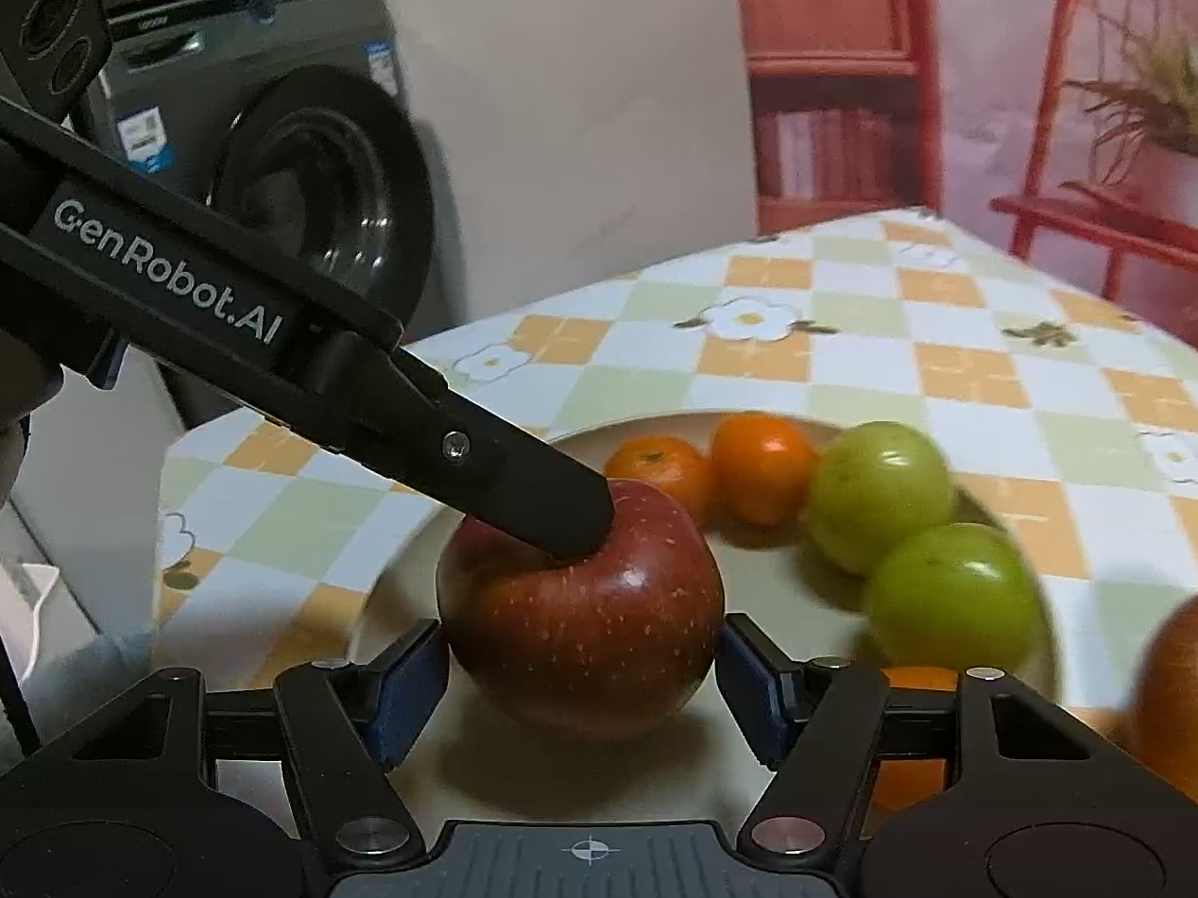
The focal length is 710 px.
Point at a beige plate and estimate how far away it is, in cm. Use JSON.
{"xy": [474, 764], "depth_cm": 17.5}
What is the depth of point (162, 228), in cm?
7.2
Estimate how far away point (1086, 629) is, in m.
0.180
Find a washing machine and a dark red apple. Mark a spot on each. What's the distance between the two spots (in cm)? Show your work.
Washing machine: at (248, 87), depth ≈ 78.6 cm
Dark red apple: at (601, 645), depth ≈ 11.9 cm
Offset in the image plane ≈ 71.2 cm
Depth offset = 78.6 - 11.9 = 66.7 cm
Straight-line distance = √(offset in the image plane² + depth offset²) = √(71.2² + 66.7²) = 97.6 cm
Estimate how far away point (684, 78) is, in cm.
95.5
